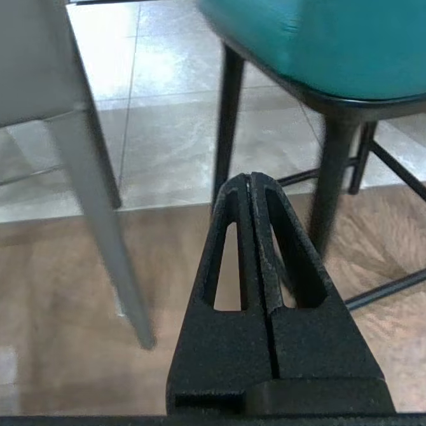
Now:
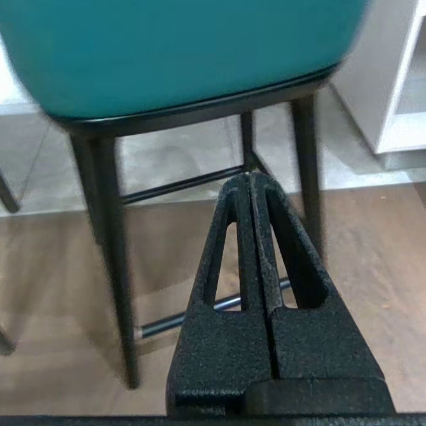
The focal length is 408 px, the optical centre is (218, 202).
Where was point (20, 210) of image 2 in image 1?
[122, 206]
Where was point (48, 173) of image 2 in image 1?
[141, 169]
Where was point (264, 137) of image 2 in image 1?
hidden
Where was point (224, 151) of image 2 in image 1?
[313, 145]
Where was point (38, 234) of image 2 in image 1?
[148, 229]
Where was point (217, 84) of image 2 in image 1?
out of view
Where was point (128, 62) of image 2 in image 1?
out of view
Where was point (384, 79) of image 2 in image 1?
out of view
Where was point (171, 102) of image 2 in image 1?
out of view
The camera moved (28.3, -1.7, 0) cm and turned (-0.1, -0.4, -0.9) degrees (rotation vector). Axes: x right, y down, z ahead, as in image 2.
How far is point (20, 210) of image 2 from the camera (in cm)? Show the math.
In image 1: (122, 206)
Lens distortion: small
Corrected for the turn = (122, 206) rotated by (0.1, 0.4, 0.9) degrees = (125, 204)
Disparity in x = 125 - 20 = 105 px
Pixels from centre = 125 - 218 = -93 px
Depth = (focal length × move right - pixels from centre × move ahead) / disparity = (408 × 28.3 - (-93) × 0) / 105 = (11546.4 - 0) / 105 = 11546.4 / 105 = 110.0 cm
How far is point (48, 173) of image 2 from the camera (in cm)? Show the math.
In image 1: (141, 169)
Lens distortion: small
Corrected for the turn = (141, 169) rotated by (0.1, 0.4, 0.9) degrees = (144, 167)
Disparity in x = 144 - 48 = 96 px
Pixels from centre = 144 - 218 = -74 px
Depth = (focal length × move right - pixels from centre × move ahead) / disparity = (408 × 28.3 - (-74) × 0) / 96 = (11546.4 - 0) / 96 = 11546.4 / 96 = 120.3 cm
